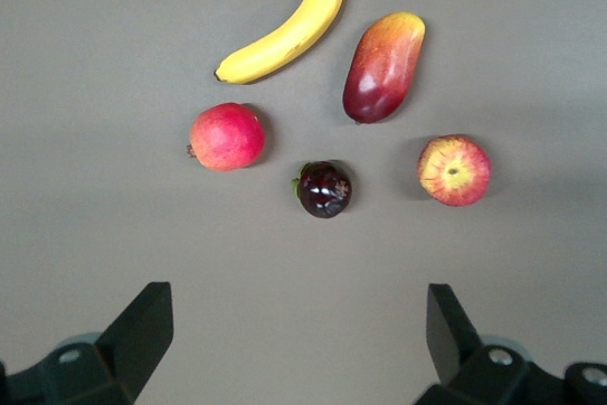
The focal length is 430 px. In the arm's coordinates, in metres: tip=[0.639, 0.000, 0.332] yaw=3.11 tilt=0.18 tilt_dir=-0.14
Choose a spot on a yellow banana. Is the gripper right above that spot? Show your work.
Yellow banana: at (264, 56)
Where the gripper would land: (369, 176)
Offset right in the picture ≈ -0.108 m
Offset up in the picture ≈ 0.135 m
Picture right, in the arm's axes = (cos(yaw), sin(yaw)) = (cos(3.11), sin(3.11)) = (-1.000, 0.032)
Picture up, in the arm's axes = (-sin(yaw), cos(yaw)) = (-0.032, -1.000)
Move = offset right × picture right + offset up × picture up = -0.108 × (-1.000, 0.032) + 0.135 × (-0.032, -1.000) = (0.104, -0.138) m
Target = tip + move = (0.639, 0.000) + (0.104, -0.138) = (0.743, -0.138) m
Distance to move = √(0.104² + (-0.138)²) = 0.173 m
Lined up (within 0.02 m)? 0.173 ≥ 0.02, so no
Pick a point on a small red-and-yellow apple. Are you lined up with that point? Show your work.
Small red-and-yellow apple: at (453, 165)
Where the gripper would land: (369, 176)
Offset right in the picture ≈ 0.086 m
Offset up in the picture ≈ 0.022 m
Picture right, in the arm's axes = (cos(yaw), sin(yaw)) = (cos(3.11), sin(3.11)) = (-1.000, 0.032)
Picture up, in the arm's axes = (-sin(yaw), cos(yaw)) = (-0.032, -1.000)
Move = offset right × picture right + offset up × picture up = 0.086 × (-1.000, 0.032) + 0.022 × (-0.032, -1.000) = (-0.087, -0.019) m
Target = tip + move = (0.639, 0.000) + (-0.087, -0.019) = (0.552, -0.019) m
Distance to move = √((-0.087)² + (-0.019)²) = 0.089 m
Lined up (within 0.02 m)? 0.089 ≥ 0.02, so no
